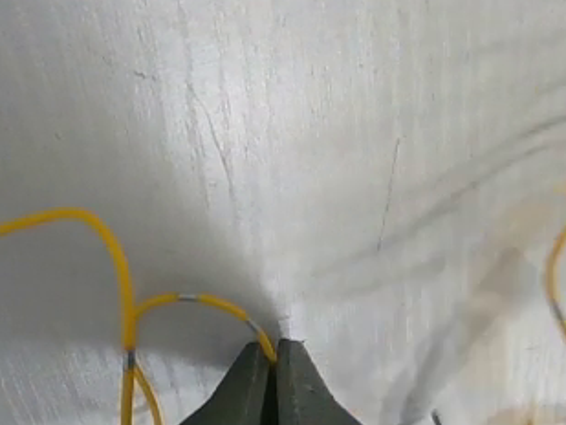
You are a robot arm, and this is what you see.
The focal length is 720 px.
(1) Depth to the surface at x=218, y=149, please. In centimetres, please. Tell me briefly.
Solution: 11.6 cm, roughly.
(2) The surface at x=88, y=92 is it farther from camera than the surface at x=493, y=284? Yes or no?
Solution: No
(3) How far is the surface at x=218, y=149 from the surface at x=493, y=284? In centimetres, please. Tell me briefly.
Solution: Somewhere around 7.5 cm.
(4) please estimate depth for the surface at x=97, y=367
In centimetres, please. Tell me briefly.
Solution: Estimated at 12.6 cm.
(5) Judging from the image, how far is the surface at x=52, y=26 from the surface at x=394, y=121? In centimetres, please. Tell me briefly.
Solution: Around 5.9 cm.
